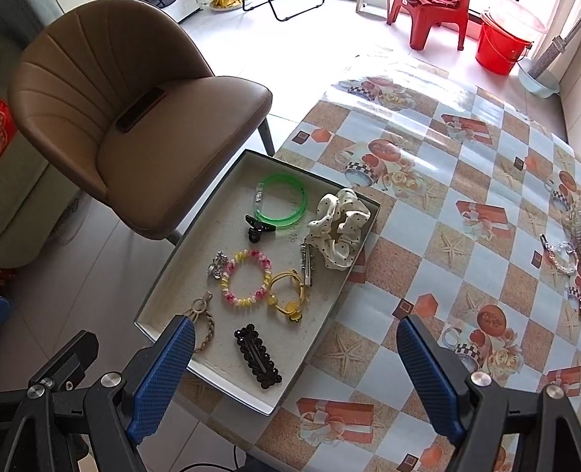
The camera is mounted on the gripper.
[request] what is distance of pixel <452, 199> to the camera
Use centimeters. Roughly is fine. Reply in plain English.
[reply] Roughly 39 centimetres.
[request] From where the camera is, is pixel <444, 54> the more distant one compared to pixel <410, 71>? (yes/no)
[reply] yes
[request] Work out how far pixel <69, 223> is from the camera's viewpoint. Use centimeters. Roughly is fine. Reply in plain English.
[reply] Roughly 114 centimetres.
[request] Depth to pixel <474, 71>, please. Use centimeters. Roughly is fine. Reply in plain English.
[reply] 126 centimetres from the camera.
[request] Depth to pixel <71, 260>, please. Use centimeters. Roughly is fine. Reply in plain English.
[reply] Roughly 107 centimetres.
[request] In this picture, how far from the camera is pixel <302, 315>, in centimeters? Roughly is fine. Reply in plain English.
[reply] 35 centimetres from the camera.
